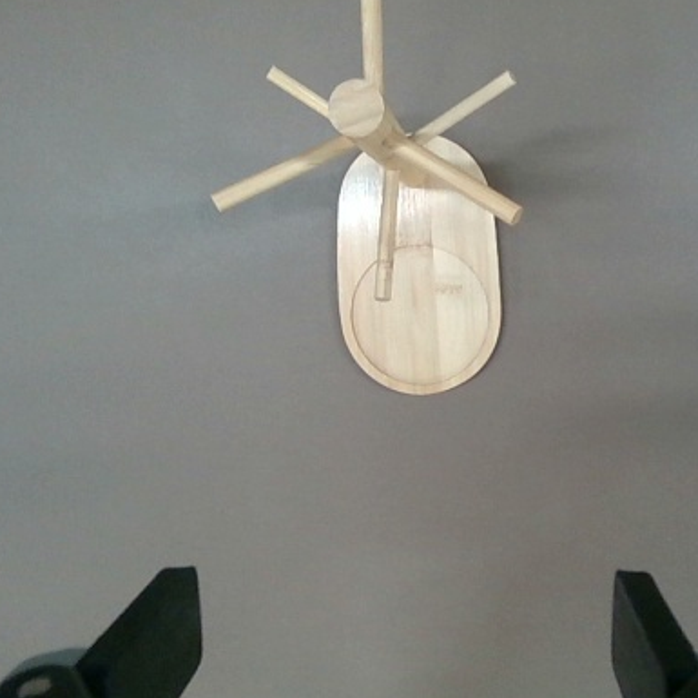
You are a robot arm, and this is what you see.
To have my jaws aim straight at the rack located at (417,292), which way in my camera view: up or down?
I'd say up.

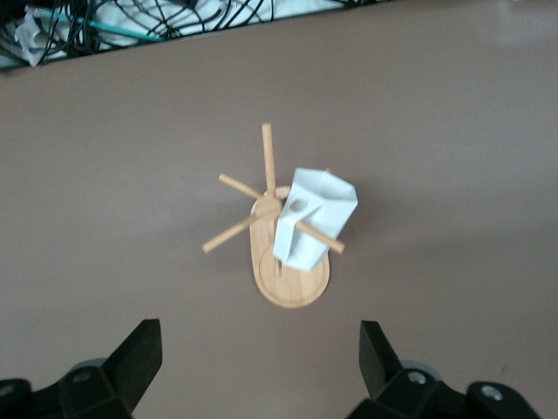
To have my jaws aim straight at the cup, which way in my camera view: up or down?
I'd say up.

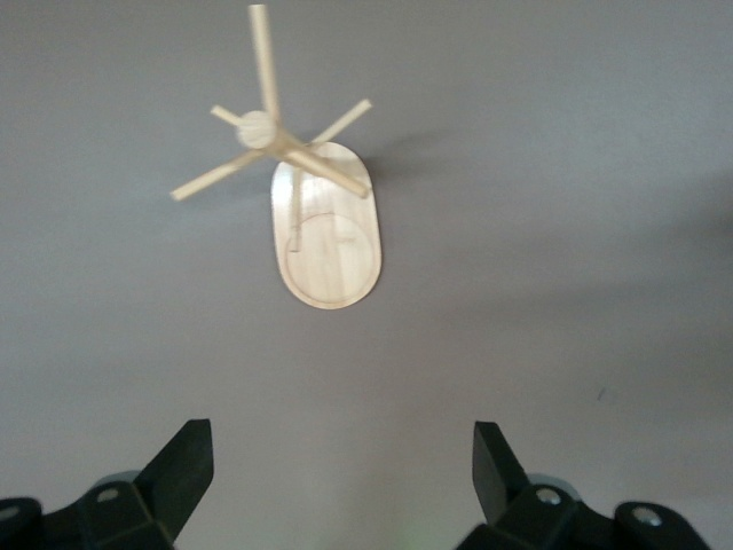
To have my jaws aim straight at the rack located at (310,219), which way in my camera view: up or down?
I'd say up.

